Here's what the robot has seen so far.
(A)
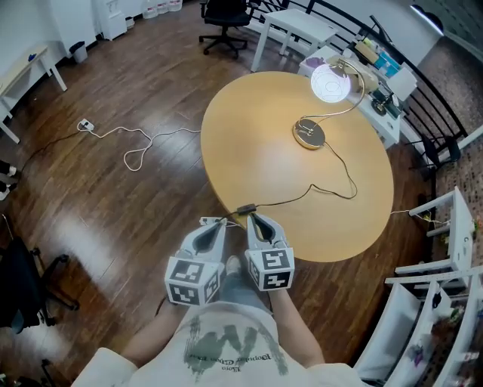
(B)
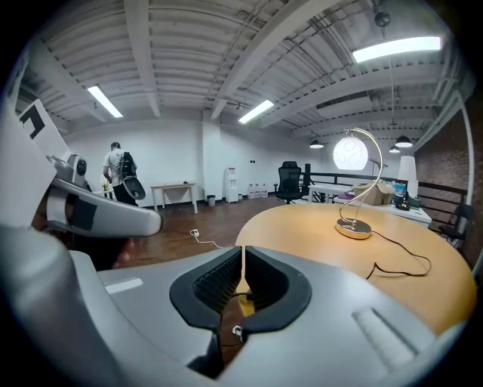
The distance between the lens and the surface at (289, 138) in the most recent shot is 4.71 m.
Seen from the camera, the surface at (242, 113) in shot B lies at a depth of 3.39 m.
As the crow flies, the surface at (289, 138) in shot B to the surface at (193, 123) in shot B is 4.00 m.
